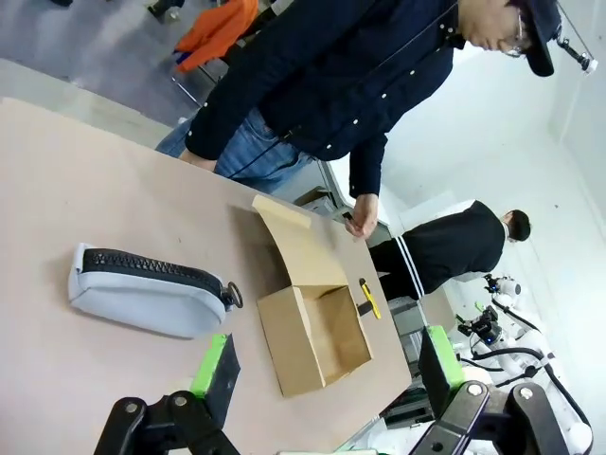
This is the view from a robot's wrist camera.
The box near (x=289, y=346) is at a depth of 56.9 centimetres.
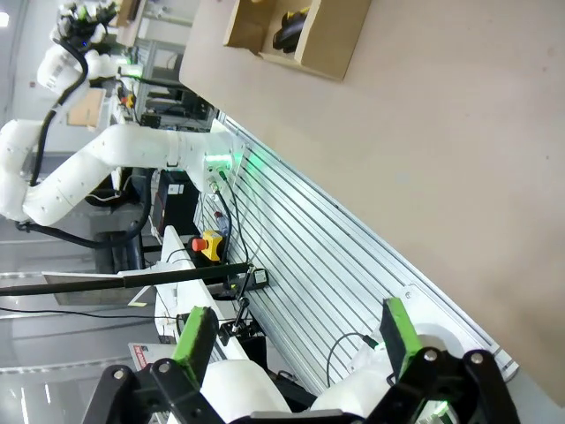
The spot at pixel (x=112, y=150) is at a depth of 68.4 centimetres.
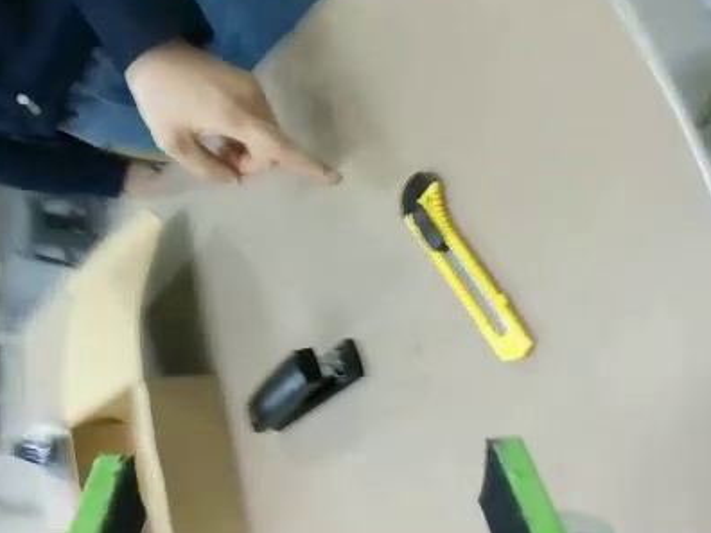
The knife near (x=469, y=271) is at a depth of 41.8 centimetres.
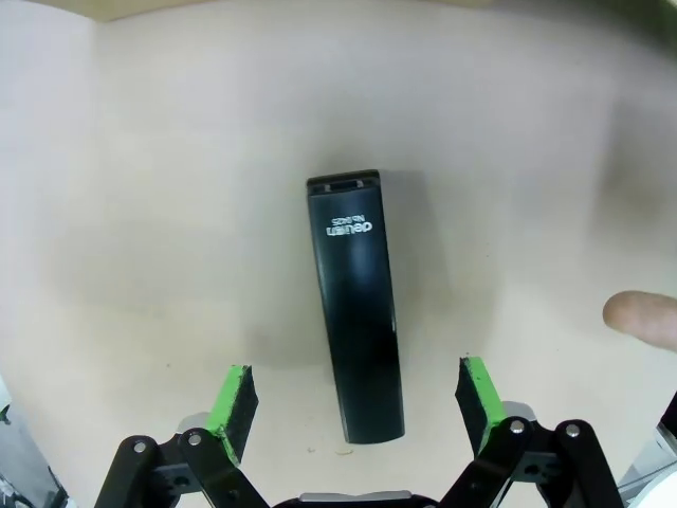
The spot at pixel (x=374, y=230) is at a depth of 14.0 centimetres.
